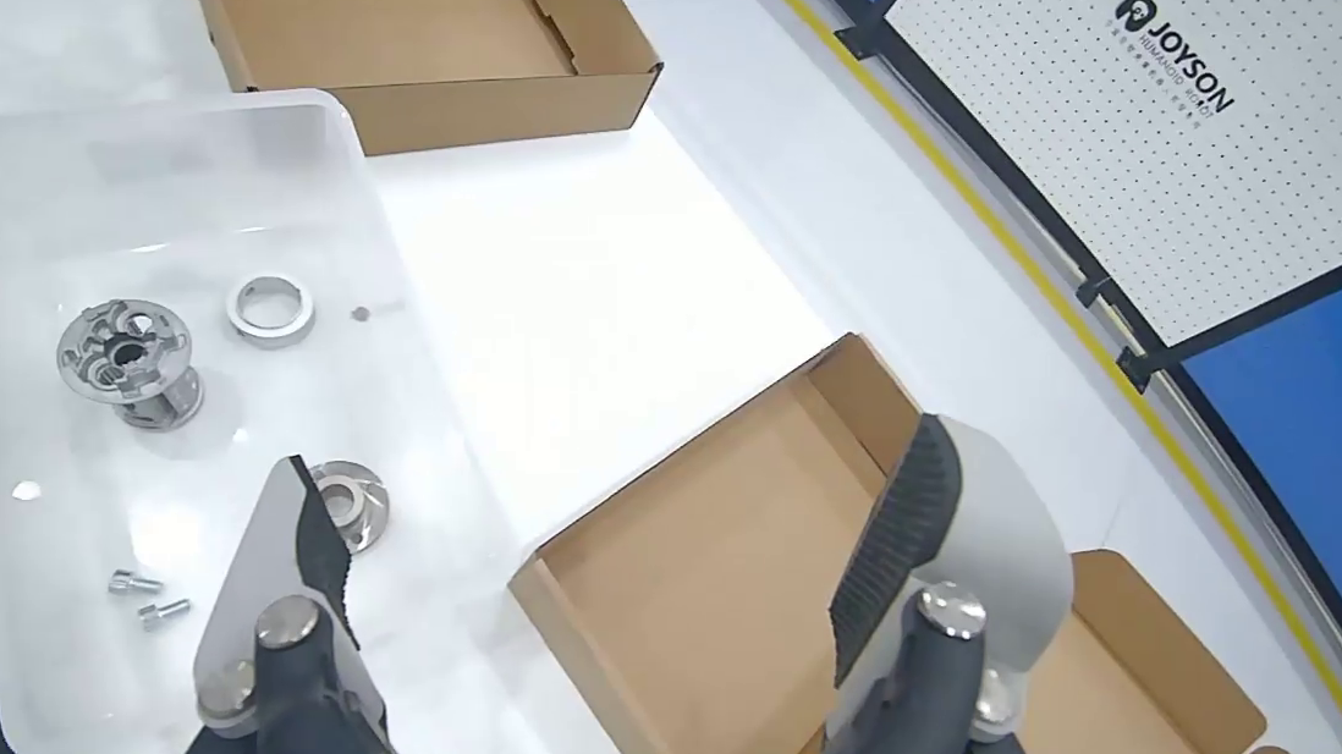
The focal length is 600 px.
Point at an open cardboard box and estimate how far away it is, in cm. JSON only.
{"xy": [403, 21], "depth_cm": 49.1}
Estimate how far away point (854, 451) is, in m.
0.472
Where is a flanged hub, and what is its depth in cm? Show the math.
Position in the image: (353, 496)
Opposite edges: (338, 460), (376, 540)
Apparent span = sqrt((376 - 338)^2 + (540 - 460)^2) = 89 px
True span: about 5.0 cm
Distance = focal length * true span / apparent span = 600 * 5.0 / 89 = 33.7 cm
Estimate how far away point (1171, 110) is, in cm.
112.4
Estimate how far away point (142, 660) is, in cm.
27.0
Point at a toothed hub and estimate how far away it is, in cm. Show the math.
Position in the image: (128, 357)
Opposite edges: (72, 321), (200, 395)
Apparent span = sqrt((200 - 72)^2 + (395 - 321)^2) = 148 px
True span: about 6.9 cm
Distance = focal length * true span / apparent span = 600 * 6.9 / 148 = 28.0 cm
